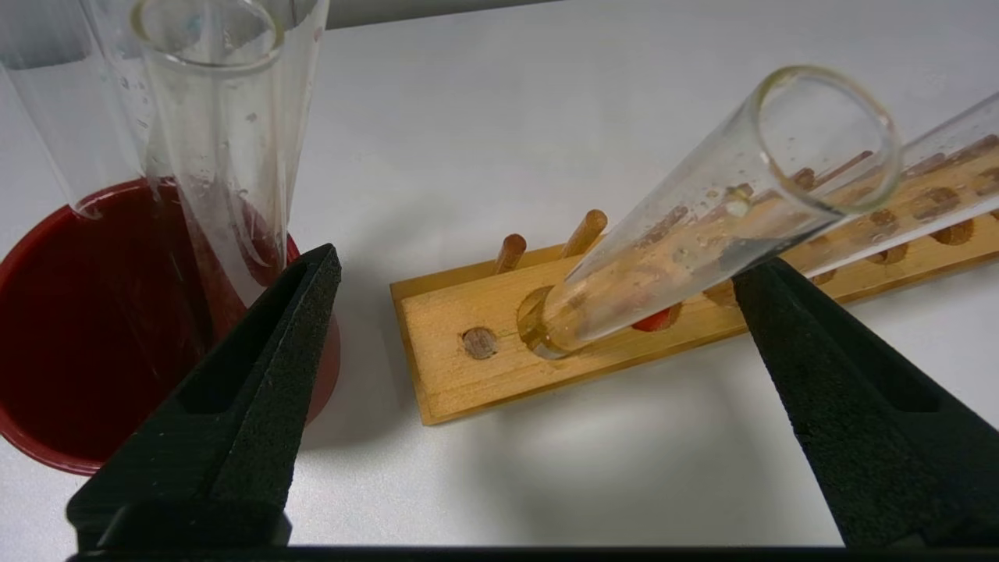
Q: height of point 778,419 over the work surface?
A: Its height is 0 mm.
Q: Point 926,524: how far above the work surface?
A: It's 164 mm up.
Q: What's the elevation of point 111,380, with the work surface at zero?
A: It's 53 mm up.
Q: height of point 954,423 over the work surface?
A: Its height is 163 mm.
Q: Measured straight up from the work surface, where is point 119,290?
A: Its height is 65 mm.
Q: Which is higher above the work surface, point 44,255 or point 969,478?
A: It's point 969,478.
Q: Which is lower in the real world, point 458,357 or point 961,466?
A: It's point 458,357.
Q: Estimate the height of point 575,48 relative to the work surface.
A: It's 0 mm up.
